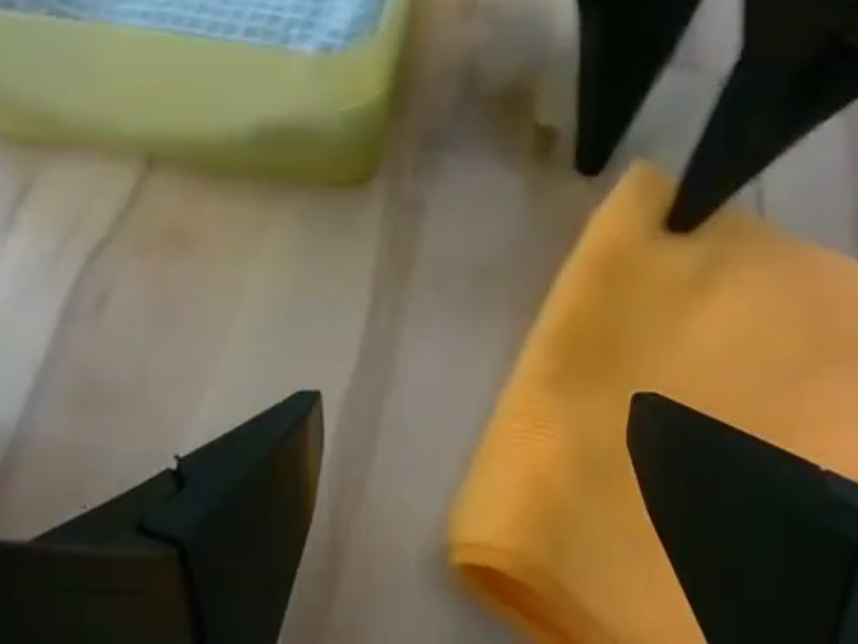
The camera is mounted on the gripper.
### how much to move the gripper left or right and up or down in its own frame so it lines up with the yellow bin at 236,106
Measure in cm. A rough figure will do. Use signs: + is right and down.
-7, -5

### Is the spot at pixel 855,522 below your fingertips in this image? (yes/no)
yes

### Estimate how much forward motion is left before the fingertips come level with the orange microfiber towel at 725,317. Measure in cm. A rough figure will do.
8

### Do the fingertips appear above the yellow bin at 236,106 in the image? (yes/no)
no

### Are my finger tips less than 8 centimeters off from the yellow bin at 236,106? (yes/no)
no

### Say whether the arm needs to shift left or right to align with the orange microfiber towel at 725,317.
right

